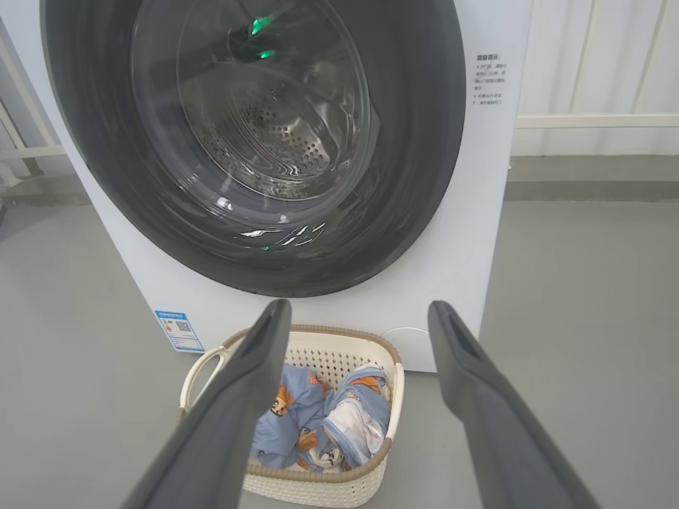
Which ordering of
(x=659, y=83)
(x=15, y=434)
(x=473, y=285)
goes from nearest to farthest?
(x=473, y=285) → (x=15, y=434) → (x=659, y=83)

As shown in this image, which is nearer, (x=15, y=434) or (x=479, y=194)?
(x=479, y=194)

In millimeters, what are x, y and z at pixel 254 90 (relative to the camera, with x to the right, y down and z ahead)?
(-107, -206, 456)

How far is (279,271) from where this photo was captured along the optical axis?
49.4 centimetres

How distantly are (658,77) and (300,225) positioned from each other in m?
1.288

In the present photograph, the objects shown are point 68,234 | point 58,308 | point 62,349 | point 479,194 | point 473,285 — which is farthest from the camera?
point 68,234

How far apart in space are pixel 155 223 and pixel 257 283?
0.164 meters

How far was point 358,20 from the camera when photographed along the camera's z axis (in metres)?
0.336

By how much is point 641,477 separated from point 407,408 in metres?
0.334

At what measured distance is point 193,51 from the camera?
43.4 centimetres

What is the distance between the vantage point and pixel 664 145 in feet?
4.001

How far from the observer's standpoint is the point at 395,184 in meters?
0.396

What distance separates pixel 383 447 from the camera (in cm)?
38.1

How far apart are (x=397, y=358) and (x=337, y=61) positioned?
0.384 metres

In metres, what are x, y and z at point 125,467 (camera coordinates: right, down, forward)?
(-0.349, 0.346, 0.535)

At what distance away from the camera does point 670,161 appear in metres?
1.166

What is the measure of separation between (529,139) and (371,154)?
1.173 metres

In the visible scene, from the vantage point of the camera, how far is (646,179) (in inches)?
41.90

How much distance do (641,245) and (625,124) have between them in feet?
1.551

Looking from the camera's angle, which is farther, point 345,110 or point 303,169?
point 303,169

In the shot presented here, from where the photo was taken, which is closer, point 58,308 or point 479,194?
point 479,194

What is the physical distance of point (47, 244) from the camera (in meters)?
1.294

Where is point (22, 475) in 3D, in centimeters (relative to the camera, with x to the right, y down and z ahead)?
(-52.9, 36.7, 53.6)
